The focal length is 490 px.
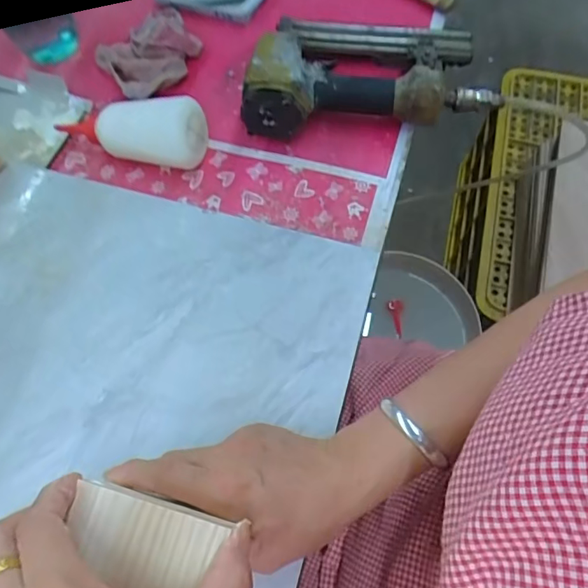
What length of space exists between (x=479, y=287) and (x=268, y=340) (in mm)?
580

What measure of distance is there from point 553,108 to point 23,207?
996mm

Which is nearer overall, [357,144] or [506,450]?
[506,450]

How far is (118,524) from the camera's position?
25.5 cm

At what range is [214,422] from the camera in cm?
39.1

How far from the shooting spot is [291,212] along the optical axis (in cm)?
47.4

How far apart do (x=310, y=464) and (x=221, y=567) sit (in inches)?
3.70

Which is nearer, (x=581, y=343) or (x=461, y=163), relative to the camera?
(x=581, y=343)

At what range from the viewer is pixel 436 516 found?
36.0 cm

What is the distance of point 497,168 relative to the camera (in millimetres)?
1004

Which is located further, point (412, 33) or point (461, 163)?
point (461, 163)

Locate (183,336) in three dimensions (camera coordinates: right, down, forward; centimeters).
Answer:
(-9.4, 3.6, 41.8)

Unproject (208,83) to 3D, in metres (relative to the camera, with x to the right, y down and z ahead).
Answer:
(-0.096, -0.236, 0.550)

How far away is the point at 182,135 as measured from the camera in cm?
46.2

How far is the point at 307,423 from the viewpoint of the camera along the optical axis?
39.5cm

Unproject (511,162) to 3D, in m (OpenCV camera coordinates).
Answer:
(0.419, -0.253, 0.945)

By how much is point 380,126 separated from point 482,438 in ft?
1.204

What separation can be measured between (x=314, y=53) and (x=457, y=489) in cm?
47.6

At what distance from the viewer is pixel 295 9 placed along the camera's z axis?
662mm

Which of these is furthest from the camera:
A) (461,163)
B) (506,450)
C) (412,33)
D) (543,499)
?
(461,163)

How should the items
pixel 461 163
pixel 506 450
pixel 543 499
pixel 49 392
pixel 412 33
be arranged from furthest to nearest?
1. pixel 461 163
2. pixel 412 33
3. pixel 49 392
4. pixel 506 450
5. pixel 543 499

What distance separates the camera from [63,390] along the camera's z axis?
0.398 m

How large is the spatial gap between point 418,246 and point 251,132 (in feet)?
2.989
